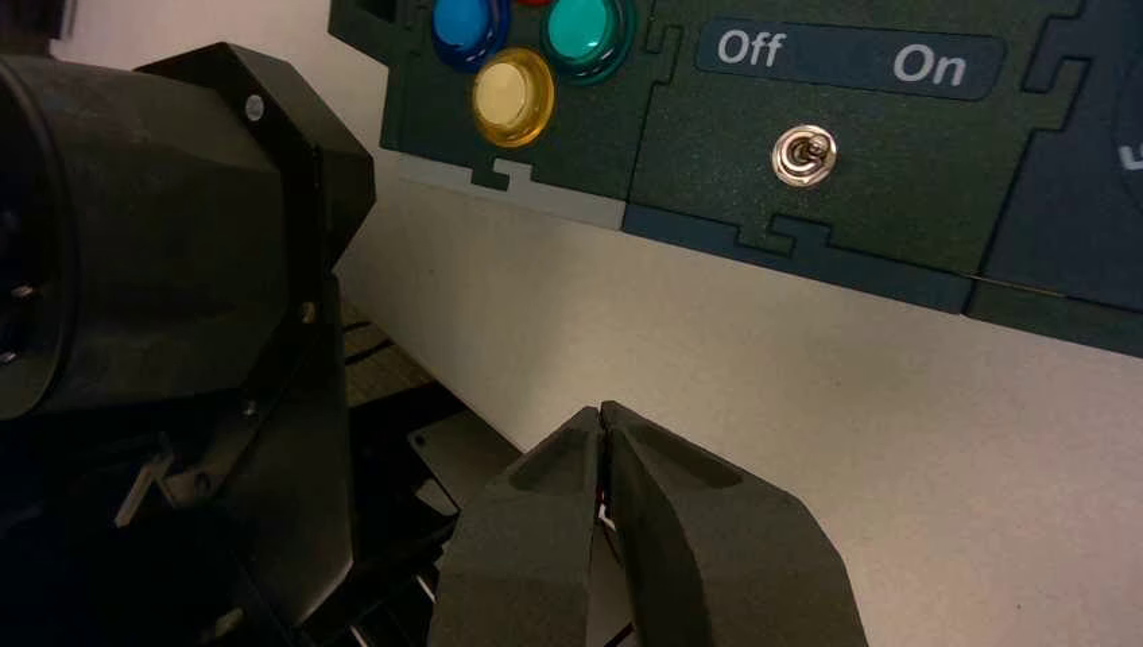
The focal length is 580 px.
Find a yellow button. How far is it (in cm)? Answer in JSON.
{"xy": [514, 90], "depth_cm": 18.8}
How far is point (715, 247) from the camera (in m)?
0.17
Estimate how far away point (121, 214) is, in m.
0.18
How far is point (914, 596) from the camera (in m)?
0.24
